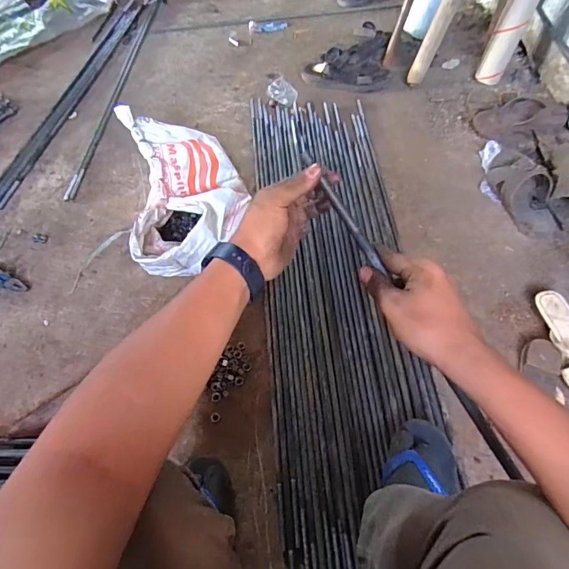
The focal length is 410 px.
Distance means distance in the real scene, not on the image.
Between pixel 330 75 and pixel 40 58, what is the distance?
105.5 cm

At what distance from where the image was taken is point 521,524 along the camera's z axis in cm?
26.1

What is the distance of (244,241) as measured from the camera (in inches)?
15.09

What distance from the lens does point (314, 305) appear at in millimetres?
885

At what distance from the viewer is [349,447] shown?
0.732 meters

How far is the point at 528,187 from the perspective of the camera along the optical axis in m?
1.016

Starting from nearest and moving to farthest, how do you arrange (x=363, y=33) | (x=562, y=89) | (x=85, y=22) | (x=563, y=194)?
1. (x=563, y=194)
2. (x=562, y=89)
3. (x=363, y=33)
4. (x=85, y=22)

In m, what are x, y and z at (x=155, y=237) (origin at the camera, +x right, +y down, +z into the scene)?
(-0.287, -0.105, 0.907)

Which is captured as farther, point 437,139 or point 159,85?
point 159,85

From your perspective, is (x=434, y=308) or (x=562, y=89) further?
(x=562, y=89)

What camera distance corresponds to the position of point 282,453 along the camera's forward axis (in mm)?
745

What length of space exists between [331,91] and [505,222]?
0.657 meters

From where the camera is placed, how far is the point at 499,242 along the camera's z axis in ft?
3.225

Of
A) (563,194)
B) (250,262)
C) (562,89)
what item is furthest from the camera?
(562,89)

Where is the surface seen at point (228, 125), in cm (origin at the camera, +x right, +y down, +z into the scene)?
(-17.4, -49.1, 126.5)

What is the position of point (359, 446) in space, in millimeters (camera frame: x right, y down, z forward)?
(135, 292, 735)

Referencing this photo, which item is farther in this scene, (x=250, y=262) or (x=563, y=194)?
(x=563, y=194)

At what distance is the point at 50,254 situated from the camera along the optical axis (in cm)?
103.6

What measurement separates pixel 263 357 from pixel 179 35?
1.365 meters

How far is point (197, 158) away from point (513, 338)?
0.836 m

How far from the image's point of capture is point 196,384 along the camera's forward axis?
1.074 ft

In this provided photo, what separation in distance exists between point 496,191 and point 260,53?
95.5 cm

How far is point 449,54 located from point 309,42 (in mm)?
484
